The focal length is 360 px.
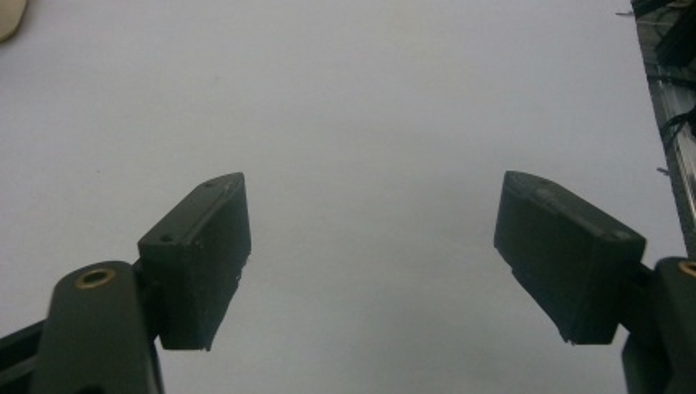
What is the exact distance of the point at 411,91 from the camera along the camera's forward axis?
20.3 centimetres

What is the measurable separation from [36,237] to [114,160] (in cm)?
4.9

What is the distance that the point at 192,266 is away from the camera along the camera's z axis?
0.229ft

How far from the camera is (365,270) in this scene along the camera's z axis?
153mm

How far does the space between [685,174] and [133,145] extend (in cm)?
131.2

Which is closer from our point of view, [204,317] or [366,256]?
[204,317]

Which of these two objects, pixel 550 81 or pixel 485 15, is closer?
pixel 550 81

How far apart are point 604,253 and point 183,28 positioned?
268mm

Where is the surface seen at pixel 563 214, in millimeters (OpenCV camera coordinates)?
(48, 4, 78)

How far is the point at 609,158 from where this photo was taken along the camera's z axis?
0.177 metres

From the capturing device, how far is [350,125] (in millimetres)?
192

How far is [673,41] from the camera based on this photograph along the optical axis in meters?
1.118

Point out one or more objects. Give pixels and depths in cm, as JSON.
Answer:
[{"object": "board", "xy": [370, 123], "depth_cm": 19.3}]

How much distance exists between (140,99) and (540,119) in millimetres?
227

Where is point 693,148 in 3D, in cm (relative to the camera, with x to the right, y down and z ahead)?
(96.1, -13.8, 98.2)

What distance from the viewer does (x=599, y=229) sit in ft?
0.236

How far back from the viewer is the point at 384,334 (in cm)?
14.0

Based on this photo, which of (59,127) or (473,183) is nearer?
(473,183)
